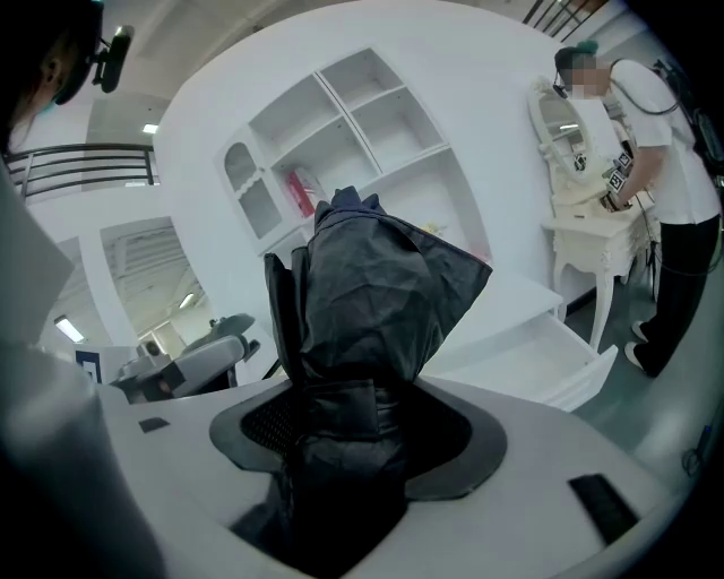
Does the umbrella located at (370,297) lie farther from the camera than the spot at pixel (516,288)? Not visible? Then just say "n/a".
Nope
The spot at pixel (484,345) and the spot at pixel (328,297): which of them is farther from the lens?
The spot at pixel (484,345)
